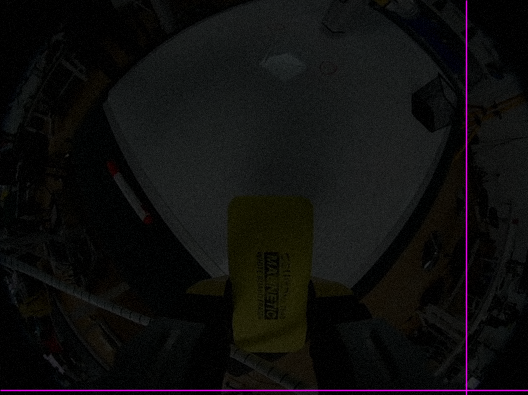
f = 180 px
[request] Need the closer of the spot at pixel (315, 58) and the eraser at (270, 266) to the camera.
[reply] eraser at (270, 266)
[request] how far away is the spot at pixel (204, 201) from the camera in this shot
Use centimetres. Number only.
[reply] 21.7
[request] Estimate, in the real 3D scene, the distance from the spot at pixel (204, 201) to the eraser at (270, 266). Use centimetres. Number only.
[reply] 15.2
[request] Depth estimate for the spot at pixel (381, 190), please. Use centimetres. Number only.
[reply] 22.1
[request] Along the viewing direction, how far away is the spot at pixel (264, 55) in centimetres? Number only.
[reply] 22.9
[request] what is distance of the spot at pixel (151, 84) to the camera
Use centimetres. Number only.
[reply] 22.6
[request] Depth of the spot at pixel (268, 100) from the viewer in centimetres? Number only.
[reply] 22.4
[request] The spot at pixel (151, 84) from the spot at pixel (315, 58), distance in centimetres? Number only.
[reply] 29.5
